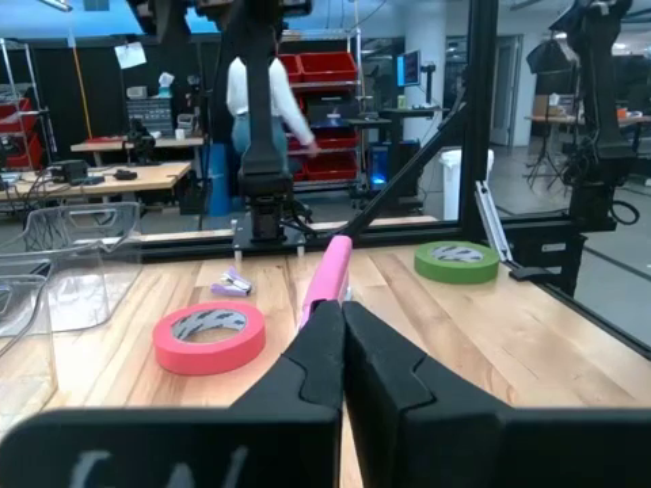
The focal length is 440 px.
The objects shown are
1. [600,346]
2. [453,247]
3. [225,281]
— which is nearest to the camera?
[600,346]

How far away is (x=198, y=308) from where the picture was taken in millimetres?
509

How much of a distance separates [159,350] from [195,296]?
0.573 ft

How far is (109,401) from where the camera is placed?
387mm

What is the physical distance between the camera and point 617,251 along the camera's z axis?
3220mm

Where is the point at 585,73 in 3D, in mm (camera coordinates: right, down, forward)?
(457, -300, 795)

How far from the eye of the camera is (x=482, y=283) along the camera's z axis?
624 mm

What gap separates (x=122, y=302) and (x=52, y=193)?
1.59m

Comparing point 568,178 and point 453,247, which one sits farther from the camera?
point 568,178

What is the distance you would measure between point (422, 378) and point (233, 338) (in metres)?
0.40

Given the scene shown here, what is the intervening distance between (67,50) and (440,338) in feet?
17.60

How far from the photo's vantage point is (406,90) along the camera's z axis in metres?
4.27

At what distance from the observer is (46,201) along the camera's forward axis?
1903 millimetres

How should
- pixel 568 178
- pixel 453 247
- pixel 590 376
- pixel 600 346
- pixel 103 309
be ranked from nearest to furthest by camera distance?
1. pixel 590 376
2. pixel 600 346
3. pixel 103 309
4. pixel 453 247
5. pixel 568 178

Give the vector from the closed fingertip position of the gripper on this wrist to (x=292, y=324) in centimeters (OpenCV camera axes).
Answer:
(-4.5, 7.6, 41.2)

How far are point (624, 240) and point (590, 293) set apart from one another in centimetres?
117.2

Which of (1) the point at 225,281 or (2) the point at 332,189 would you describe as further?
(2) the point at 332,189

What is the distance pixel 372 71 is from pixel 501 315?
14.872 feet

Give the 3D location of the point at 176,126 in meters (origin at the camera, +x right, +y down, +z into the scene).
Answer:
(-1.610, -1.269, 4.676)

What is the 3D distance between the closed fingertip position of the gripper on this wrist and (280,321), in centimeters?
43.1

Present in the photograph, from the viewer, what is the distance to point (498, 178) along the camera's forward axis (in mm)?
4495

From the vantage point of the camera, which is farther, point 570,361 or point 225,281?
point 225,281

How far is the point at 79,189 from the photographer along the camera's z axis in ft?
6.16

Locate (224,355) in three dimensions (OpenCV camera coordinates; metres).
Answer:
(-0.100, 0.111, 0.429)

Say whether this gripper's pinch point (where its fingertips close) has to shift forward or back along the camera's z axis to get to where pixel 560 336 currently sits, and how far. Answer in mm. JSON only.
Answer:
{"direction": "forward", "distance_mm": 374}

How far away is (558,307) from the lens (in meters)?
0.55

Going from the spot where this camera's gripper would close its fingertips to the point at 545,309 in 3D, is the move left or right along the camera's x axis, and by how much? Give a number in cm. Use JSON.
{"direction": "right", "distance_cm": 26.2}
